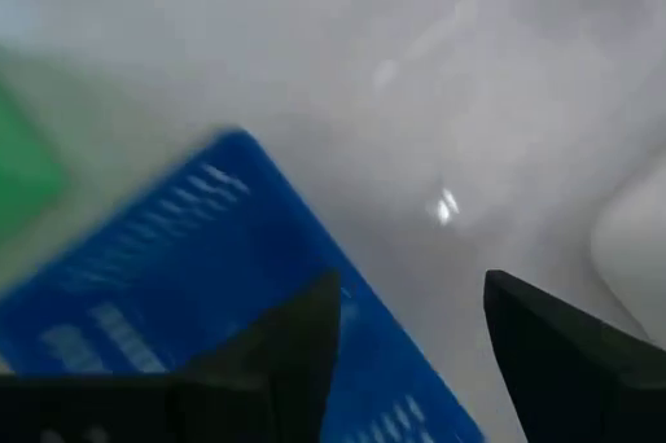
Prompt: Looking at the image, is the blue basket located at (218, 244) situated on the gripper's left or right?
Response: left

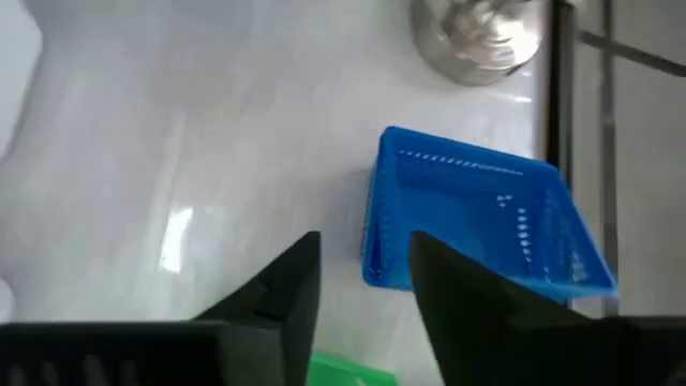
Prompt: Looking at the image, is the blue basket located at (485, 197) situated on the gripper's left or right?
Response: right

